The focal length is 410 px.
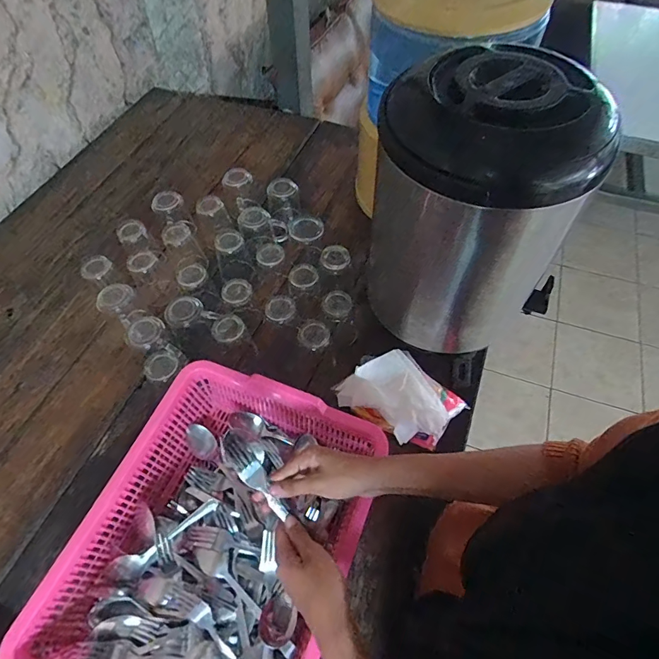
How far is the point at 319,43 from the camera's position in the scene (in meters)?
1.471

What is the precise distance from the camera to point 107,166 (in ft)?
3.335

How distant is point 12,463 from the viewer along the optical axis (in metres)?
0.649

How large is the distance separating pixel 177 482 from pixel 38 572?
0.220 meters

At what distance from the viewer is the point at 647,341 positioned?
1.498 meters

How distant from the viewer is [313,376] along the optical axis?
2.397 ft

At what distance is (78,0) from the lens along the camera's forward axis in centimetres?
94.9

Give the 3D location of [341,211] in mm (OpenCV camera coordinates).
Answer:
(27, -260, 916)

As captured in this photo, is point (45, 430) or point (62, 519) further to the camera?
point (45, 430)

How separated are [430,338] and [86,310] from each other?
2.035 ft

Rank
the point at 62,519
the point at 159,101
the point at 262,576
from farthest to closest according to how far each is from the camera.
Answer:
the point at 159,101, the point at 62,519, the point at 262,576

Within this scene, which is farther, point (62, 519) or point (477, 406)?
point (477, 406)

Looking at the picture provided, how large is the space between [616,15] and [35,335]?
2611 millimetres

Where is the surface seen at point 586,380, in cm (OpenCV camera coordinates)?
(87.8, 17.6, 142.0)

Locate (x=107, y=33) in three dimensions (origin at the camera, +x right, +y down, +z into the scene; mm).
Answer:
(-562, -751, 1051)

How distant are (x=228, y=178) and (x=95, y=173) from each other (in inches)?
14.99

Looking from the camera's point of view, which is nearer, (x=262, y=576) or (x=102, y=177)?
(x=262, y=576)

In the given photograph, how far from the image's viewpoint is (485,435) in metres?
1.324

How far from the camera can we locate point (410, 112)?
420mm

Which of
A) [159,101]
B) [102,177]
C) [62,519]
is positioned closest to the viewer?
[62,519]

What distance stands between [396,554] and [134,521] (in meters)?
0.349

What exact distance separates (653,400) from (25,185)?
1.922 metres

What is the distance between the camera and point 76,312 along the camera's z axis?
2.535ft
